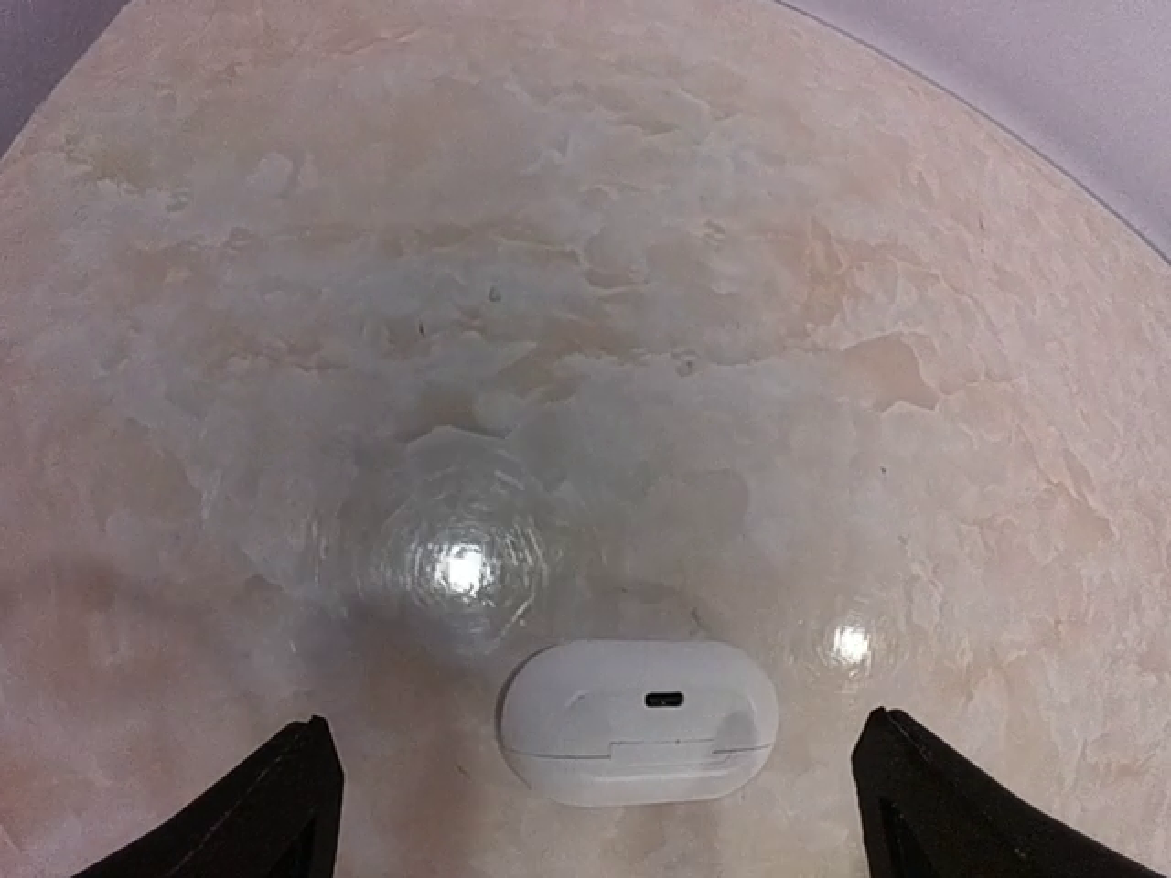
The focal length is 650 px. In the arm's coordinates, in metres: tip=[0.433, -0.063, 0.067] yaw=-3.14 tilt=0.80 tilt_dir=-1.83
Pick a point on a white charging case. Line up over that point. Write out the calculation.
White charging case: pixel (608, 721)
Spot straight below the gripper: (541, 723)
Error right in the image ≈ 0.015 m
Error up in the image ≈ 0.001 m
Image right, in the arm's axes = (cos(yaw), sin(yaw)) = (cos(-3.14), sin(-3.14)) = (-1.000, -0.002)
Image up, in the arm's axes = (-sin(yaw), cos(yaw)) = (0.002, -1.000)
Move = error right · image right + error up · image up = 0.015 · (-1.000, -0.002) + 0.001 · (0.002, -1.000) = (-0.015, -0.001) m
Target = tip + move = (0.433, -0.063) + (-0.015, -0.001) = (0.418, -0.064) m
Distance to move = √((-0.015)² + (-0.001)²) = 0.015 m
Lined up before moving (within 0.02 m)? 0.015 < 0.02, so yes
